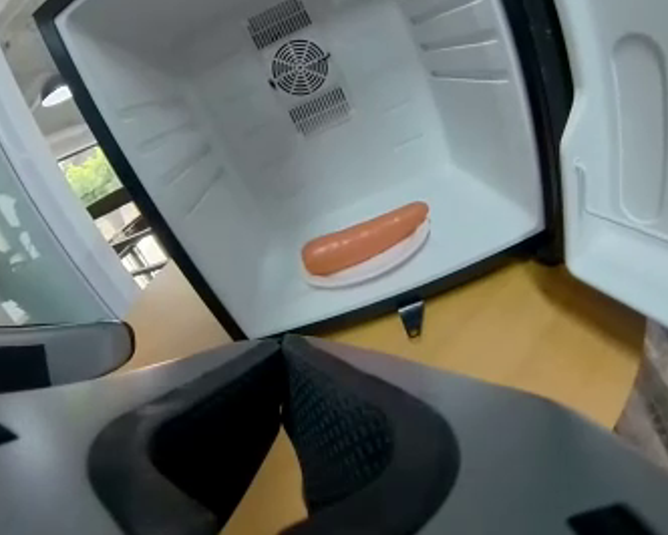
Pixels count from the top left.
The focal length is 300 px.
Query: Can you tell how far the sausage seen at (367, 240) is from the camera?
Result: Somewhere near 0.382 m.
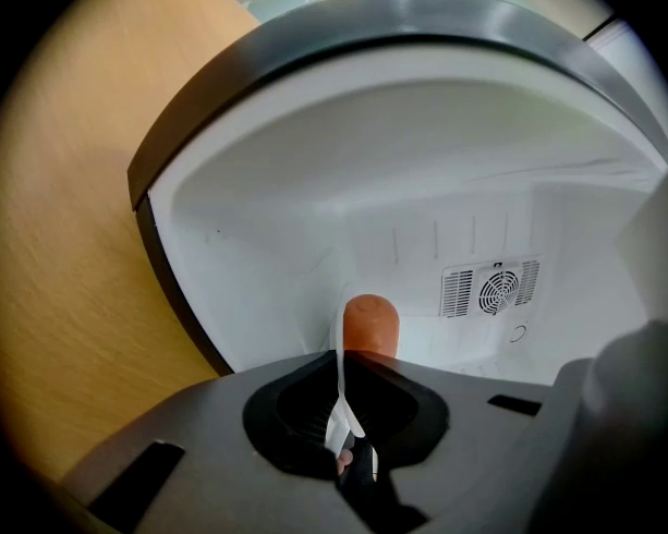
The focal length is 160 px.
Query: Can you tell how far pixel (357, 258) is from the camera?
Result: Somewhere near 0.242 m.
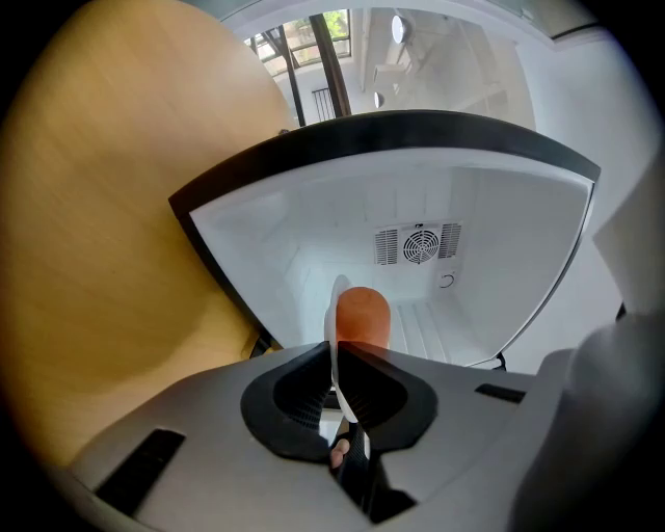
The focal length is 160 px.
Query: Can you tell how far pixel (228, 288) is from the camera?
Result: Somewhere near 0.147 m.
